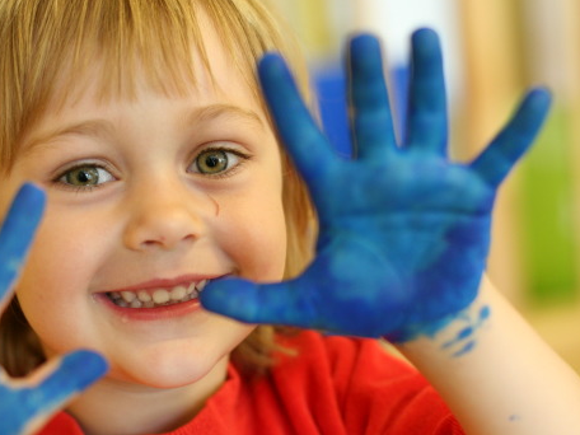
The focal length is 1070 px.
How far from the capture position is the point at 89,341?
748mm

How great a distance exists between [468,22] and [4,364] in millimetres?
1623

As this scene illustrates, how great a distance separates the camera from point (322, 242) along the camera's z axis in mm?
607

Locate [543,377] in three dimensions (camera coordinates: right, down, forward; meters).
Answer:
(0.16, 0.10, 0.68)

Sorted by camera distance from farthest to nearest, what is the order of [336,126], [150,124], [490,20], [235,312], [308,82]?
1. [490,20]
2. [336,126]
3. [308,82]
4. [150,124]
5. [235,312]

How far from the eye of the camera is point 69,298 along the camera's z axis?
0.74 m

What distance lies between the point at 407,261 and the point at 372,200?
0.13ft

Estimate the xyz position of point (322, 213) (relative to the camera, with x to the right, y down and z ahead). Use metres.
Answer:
(0.02, 0.00, 0.61)

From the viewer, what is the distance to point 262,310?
0.60 meters

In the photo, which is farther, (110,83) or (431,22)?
(431,22)

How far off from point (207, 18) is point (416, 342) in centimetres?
30

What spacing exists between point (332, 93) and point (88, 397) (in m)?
1.30

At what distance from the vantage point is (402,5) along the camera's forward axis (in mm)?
2859

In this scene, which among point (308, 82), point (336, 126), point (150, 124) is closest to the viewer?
point (150, 124)

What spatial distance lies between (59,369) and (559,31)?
7.40 feet

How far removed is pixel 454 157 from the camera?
96.9 inches

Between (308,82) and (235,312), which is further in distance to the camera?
(308,82)

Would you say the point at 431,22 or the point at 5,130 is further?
the point at 431,22

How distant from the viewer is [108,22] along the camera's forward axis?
0.75 meters

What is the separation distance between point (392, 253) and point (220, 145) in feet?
0.70

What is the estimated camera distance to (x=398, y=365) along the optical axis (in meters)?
0.90

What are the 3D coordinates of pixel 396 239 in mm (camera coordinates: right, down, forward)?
(59, 12, 599)

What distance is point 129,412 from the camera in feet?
2.74
